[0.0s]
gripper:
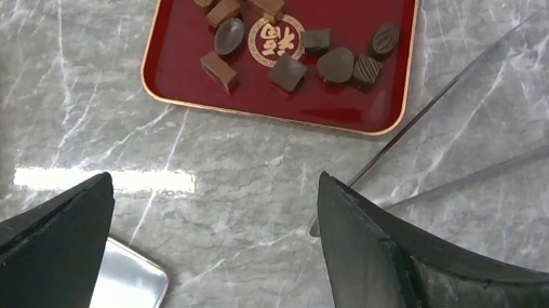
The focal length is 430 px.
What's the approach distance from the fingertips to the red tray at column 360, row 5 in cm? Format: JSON {"result_cm": 27.4}
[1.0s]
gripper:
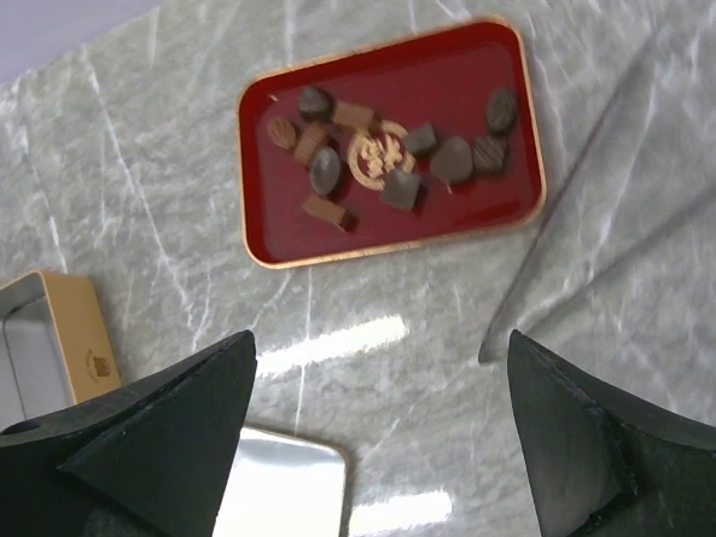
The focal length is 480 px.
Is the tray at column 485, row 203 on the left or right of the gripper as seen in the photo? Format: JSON {"result": "right"}
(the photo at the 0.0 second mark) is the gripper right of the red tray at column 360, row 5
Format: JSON {"result": false}
